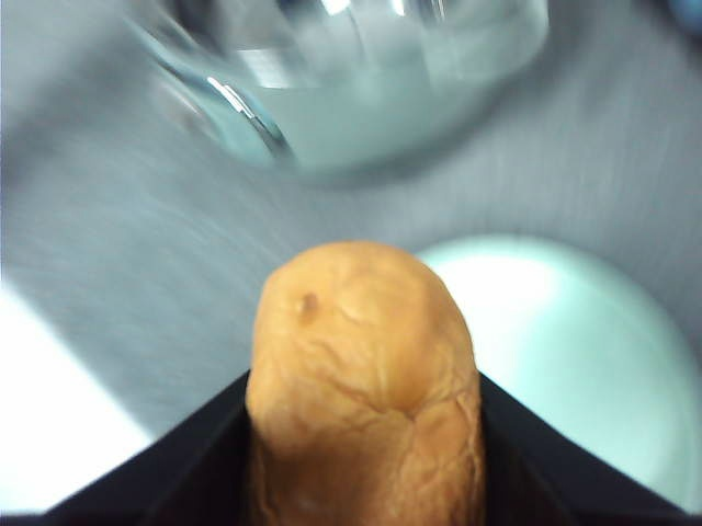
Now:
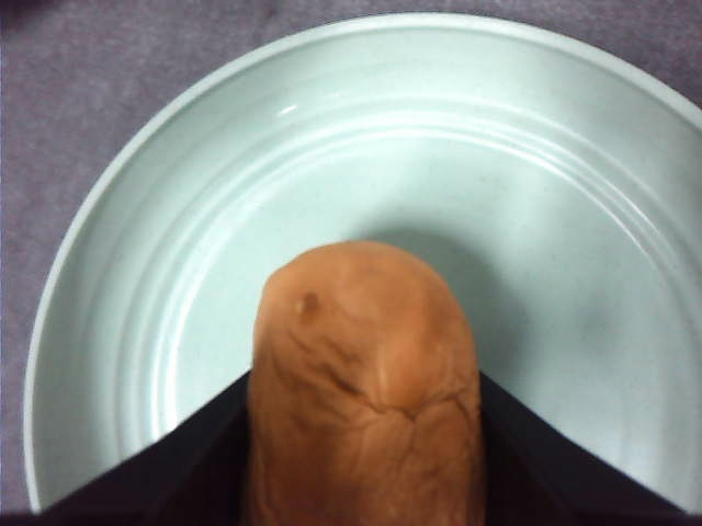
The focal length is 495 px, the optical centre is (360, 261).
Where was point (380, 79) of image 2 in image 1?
[536, 269]
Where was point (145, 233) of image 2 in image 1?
hidden
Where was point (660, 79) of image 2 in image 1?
[656, 310]
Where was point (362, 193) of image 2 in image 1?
[511, 313]
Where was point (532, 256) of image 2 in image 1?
[581, 366]
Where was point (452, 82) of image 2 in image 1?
[567, 282]
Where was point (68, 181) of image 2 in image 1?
hidden
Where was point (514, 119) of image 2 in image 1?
[590, 306]
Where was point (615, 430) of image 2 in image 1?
[597, 453]
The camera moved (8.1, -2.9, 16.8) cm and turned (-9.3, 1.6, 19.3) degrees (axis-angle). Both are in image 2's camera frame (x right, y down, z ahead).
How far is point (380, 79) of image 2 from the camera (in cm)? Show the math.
Match in image 1: (536, 269)
Lens distortion: small
With the camera's turn undone = (536, 269) rotated by (9.3, -1.6, -19.3) degrees = (503, 133)
Shift in x = 503 - 380 = 123 px
Pixels from centre = 503 - 360 = 143 px
Depth = (focal length * move right - pixels from centre * move ahead) / shift = (495 * 8.1 - 143 * 16.8) / 123 = (4009.5 - 2402.4) / 123 = 1607.1 / 123 = 13.1 cm
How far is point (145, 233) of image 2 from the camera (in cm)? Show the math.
Match in image 1: hidden, so can't triangulate
Estimated depth: about 14.5 cm
